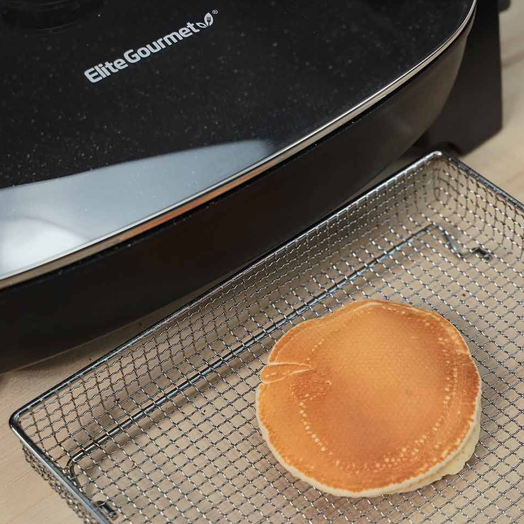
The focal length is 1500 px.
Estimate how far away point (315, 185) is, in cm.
70.8
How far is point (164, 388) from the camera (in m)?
0.741
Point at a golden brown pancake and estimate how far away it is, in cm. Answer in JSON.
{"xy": [370, 399], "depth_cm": 68.7}
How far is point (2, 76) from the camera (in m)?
0.692
